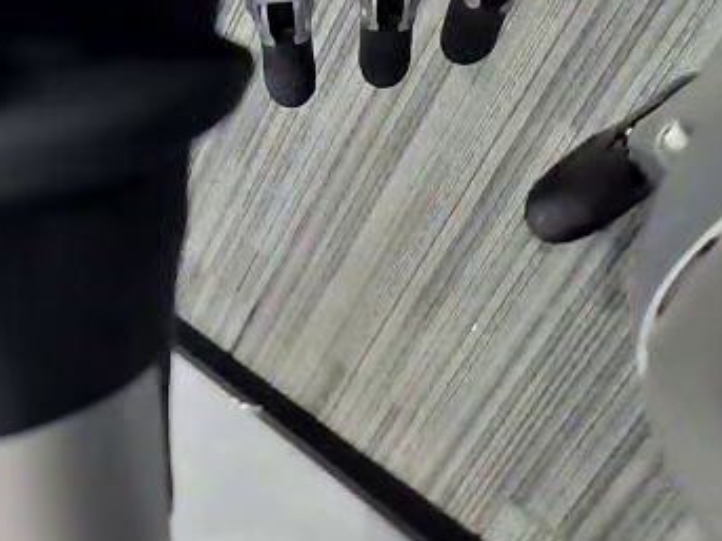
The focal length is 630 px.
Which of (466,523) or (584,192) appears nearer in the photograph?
(584,192)

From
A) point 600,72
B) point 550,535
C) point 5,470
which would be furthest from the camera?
point 550,535

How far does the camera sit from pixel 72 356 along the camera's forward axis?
0.059m

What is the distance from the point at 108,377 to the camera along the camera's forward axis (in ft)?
0.206

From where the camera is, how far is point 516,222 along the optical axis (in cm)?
61.2

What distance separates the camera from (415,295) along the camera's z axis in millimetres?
667

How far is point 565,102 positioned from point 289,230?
31.5 centimetres

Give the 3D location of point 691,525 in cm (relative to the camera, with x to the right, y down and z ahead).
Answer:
(28.7, 22.1, 61.2)

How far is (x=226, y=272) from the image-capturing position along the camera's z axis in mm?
762

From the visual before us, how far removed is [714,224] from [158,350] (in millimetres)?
157

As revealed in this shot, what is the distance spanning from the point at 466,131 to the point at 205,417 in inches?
15.26

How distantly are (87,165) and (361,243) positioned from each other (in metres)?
0.630

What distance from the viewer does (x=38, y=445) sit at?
61 mm

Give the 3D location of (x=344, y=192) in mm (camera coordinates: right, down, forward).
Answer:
(-19, -83, 671)

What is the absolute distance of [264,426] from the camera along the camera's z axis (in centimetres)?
69.2

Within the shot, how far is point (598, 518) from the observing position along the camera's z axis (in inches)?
25.10

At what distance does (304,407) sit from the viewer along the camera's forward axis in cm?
74.6

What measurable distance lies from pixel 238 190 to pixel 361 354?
0.233 meters

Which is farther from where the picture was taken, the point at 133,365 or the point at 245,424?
the point at 245,424

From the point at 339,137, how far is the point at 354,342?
221mm

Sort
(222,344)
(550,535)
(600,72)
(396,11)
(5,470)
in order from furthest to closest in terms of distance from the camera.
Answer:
(222,344), (550,535), (600,72), (396,11), (5,470)

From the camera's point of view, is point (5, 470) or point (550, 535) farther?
point (550, 535)

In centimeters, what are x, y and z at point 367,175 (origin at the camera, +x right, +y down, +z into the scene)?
(0.6, -9.8, 65.6)
